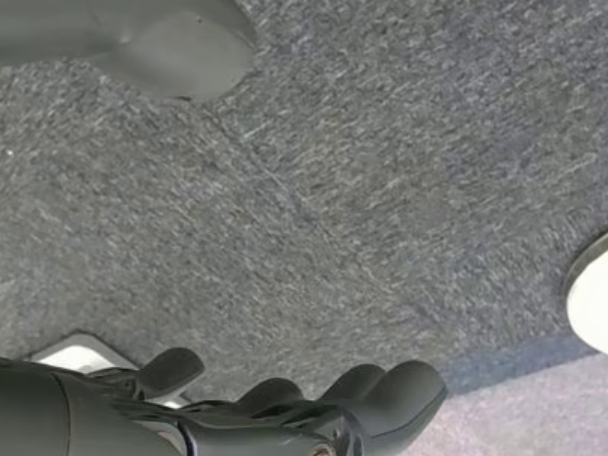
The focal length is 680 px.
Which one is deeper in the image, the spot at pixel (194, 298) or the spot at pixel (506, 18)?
The spot at pixel (194, 298), it's more distant.
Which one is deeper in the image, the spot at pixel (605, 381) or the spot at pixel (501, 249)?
The spot at pixel (605, 381), it's more distant.
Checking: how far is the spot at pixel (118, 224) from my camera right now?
I'd say 1.130 metres.
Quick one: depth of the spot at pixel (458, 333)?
Roughly 1.188 metres.
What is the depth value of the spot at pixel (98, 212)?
Maybe 1.118 metres.
